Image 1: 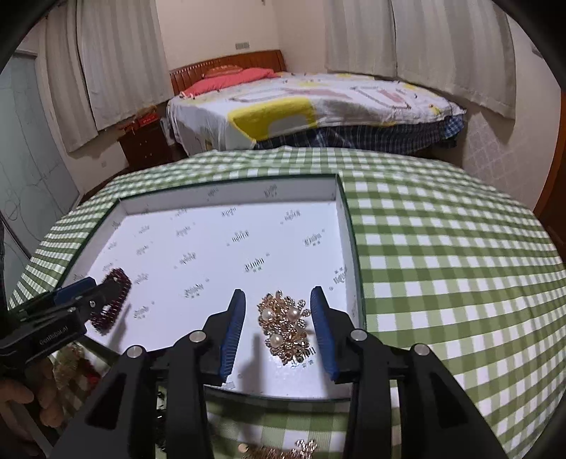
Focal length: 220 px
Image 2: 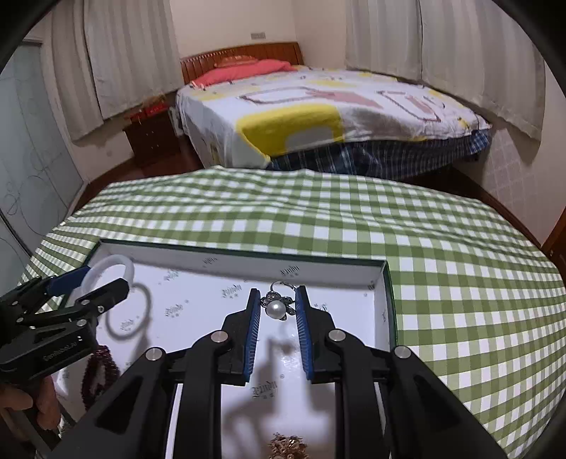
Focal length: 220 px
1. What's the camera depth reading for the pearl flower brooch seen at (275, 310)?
Its depth is about 11.8 cm.
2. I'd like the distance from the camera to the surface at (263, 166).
37.3 cm.
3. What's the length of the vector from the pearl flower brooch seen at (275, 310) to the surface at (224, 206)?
I'd say 18.3 cm.
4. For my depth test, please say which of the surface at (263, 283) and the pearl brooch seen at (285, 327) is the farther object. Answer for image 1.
That would be the surface at (263, 283).
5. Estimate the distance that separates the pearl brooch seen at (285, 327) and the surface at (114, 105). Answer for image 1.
Estimated: 250.9 cm.
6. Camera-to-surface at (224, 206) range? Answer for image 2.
The surface at (224, 206) sits about 26.7 cm away.
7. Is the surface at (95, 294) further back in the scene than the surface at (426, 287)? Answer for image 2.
No
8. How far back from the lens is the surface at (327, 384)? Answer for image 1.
Approximately 11.5 cm.
